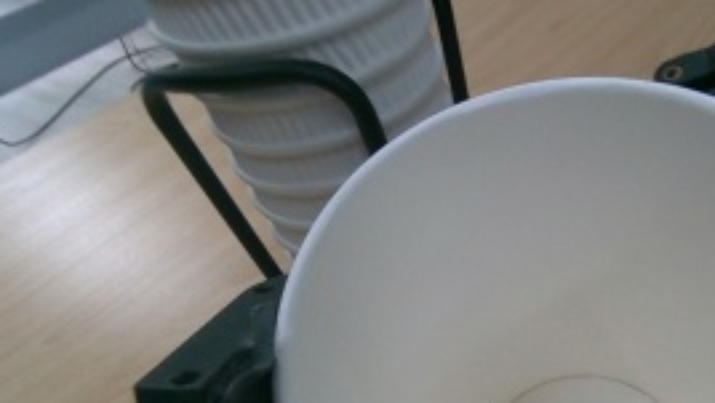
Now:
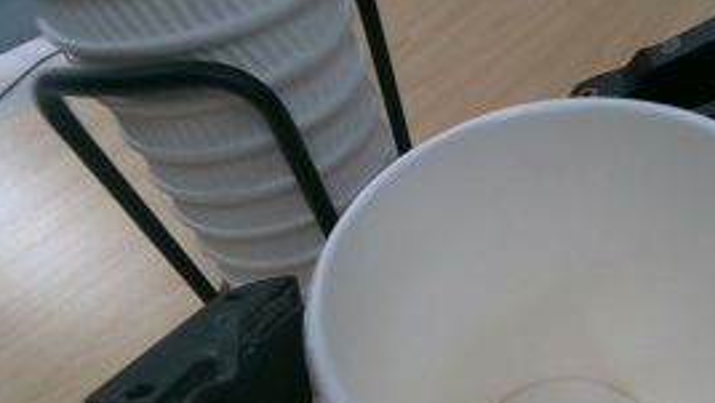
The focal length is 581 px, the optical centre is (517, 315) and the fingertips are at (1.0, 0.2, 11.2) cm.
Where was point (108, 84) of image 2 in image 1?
[209, 81]
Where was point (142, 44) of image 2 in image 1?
[244, 43]
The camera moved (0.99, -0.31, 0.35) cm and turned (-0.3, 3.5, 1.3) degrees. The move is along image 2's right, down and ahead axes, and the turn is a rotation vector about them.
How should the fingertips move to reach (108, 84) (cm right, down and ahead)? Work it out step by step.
Match in image 1: (209, 81)
Lens distortion: small
With the camera's turn undone = (209, 81) rotated by (0.3, -3.5, -1.3) degrees = (156, 77)
Disparity in x = 156 - 108 = 48 px
Pixels from centre = 156 - 517 = -361 px
Depth = (focal length · move right - pixels from centre · move ahead) / disparity = (581 · 0.99 - (-361) · 0.35) / 48 = (575.19 - (-126.35)) / 48 = 701.54 / 48 = 14.6 cm
Right of the camera ≈ -10.4 cm
Down from the camera ≈ -5.9 cm
From the fingertips = (right, down, depth) - fingertips = (-10.4, -5.9, 14.6) - (1.0, 0.2, 11.2) = (-11.4, -6.1, 3.4) cm
Between the fingers? no
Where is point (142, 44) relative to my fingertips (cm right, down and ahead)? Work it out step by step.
Match in image 1: (244, 43)
Lens distortion: small
With the camera's turn undone = (244, 43) rotated by (0.3, -3.5, -1.3) degrees = (192, 37)
Disparity in x = 192 - 142 = 50 px
Pixels from centre = 192 - 517 = -325 px
Depth = (focal length · move right - pixels from centre · move ahead) / disparity = (581 · 0.99 - (-325) · 0.35) / 50 = (575.19 - (-113.75)) / 50 = 688.94 / 50 = 13.8 cm
Right of the camera = (x - centre x) · depth / focal length = (142 - 517) · 13.8 / 581 = -8.9 cm
Down from the camera = (y - centre y) · depth / focal length = (44 - 315) · 13.8 / 581 = -6.4 cm
From the fingertips = (right, down, depth) - fingertips = (-8.9, -6.4, 13.8) - (1.0, 0.2, 11.2) = (-9.9, -6.6, 2.6) cm
Between the fingers? no
